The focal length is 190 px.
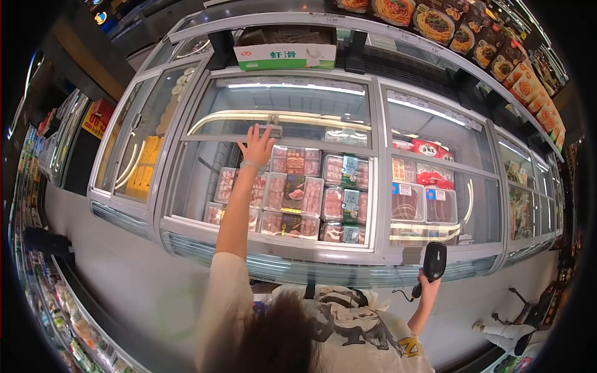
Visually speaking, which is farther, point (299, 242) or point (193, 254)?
point (193, 254)

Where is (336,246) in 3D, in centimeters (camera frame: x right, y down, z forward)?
(10.9, 16.8, 51.4)

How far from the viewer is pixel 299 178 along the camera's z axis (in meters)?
0.81

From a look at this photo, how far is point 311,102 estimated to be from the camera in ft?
2.59

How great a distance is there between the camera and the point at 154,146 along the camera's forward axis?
1068mm

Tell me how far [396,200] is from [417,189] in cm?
14.4

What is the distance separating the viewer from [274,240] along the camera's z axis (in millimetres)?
527

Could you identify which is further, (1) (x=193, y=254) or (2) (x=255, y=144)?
(1) (x=193, y=254)

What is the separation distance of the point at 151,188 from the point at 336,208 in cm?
75.4

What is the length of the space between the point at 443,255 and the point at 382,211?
0.730ft

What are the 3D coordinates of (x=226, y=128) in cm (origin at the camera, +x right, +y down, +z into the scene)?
(-35.9, -29.1, 87.7)

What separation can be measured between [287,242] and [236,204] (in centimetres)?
20.1

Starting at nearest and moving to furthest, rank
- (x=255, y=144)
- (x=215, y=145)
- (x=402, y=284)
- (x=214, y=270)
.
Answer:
(x=214, y=270)
(x=255, y=144)
(x=402, y=284)
(x=215, y=145)

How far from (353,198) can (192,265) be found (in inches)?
28.59

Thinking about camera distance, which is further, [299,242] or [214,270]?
[299,242]

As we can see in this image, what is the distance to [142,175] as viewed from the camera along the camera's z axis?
36.52 inches

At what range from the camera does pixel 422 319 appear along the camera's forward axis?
0.30 metres

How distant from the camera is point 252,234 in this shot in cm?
54.4

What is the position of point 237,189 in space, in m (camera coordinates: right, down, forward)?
(-0.134, 0.006, 0.406)

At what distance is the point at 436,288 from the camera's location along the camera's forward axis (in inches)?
13.08

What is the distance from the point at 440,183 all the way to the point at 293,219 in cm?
79.3

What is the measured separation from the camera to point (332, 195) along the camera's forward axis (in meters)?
0.81

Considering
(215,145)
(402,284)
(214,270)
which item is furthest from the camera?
(215,145)
